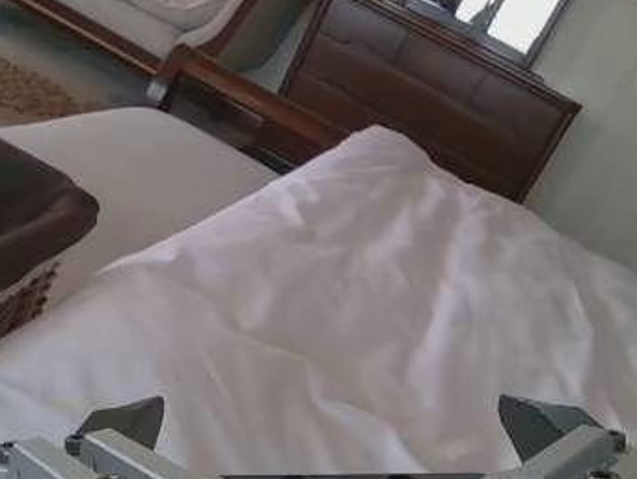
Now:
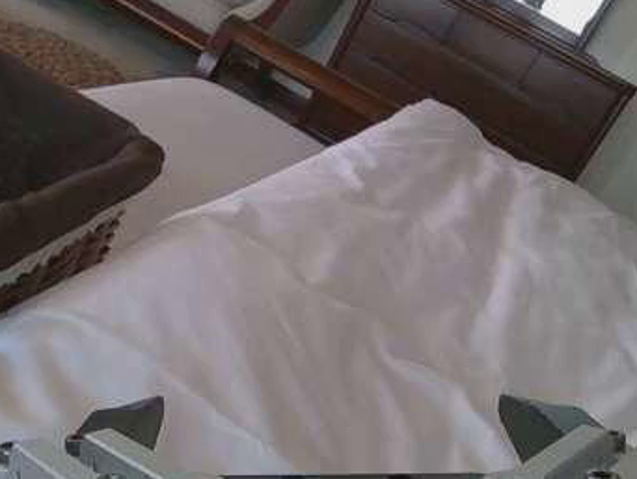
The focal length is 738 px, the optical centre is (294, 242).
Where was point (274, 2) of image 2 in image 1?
[225, 27]
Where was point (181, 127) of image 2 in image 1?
[126, 163]
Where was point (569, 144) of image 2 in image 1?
[517, 161]
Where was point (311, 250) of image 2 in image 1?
[248, 295]
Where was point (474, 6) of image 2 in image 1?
[422, 28]
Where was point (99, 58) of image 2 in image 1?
[50, 84]
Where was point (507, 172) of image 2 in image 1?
[452, 197]
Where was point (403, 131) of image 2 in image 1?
[348, 160]
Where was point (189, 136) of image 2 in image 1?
[133, 173]
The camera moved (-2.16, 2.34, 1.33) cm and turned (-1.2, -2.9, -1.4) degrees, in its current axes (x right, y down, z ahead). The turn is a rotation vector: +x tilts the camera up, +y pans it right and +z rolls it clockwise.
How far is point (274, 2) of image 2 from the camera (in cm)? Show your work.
Same point in image 1: (225, 27)
Lens distortion: small
Corrected for the turn = (225, 27) rotated by (1.2, 2.9, 1.4) degrees = (268, 10)
Shift in y = 10 - 2 = 8 px, too small to triangulate
Depth by eye: about 285.1 cm
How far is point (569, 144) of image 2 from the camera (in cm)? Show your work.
Same point in image 1: (517, 161)
Lens distortion: small
Corrected for the turn = (517, 161) rotated by (1.2, 2.9, 1.4) degrees = (561, 150)
Shift in x = 561 - 569 = -8 px, too small to triangulate
Depth by eye: about 292.1 cm
